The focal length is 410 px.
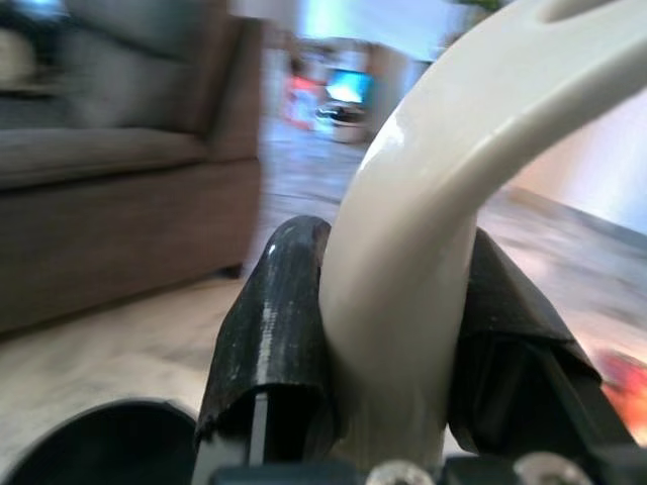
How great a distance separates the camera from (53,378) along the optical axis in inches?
37.43

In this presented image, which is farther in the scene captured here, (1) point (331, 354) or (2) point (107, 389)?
(2) point (107, 389)

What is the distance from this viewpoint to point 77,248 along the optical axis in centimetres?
94.7

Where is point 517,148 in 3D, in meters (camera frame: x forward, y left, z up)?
(0.052, -0.025, 0.011)

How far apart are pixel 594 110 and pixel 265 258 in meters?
0.05

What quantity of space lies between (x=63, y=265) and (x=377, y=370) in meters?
1.08

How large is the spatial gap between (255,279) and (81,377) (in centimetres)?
110.4

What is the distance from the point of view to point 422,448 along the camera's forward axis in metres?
0.07

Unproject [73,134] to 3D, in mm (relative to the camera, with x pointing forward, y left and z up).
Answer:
(930, 570, 235)

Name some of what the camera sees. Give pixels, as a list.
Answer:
- dustpan handle [424, 254]

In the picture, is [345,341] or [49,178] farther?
[49,178]

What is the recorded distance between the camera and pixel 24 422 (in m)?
0.86

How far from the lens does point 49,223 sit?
89.7 centimetres

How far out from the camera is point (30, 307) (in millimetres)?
949

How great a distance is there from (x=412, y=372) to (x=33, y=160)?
1029 mm

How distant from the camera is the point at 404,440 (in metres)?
0.07

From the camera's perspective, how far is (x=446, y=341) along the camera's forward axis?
5.9 centimetres
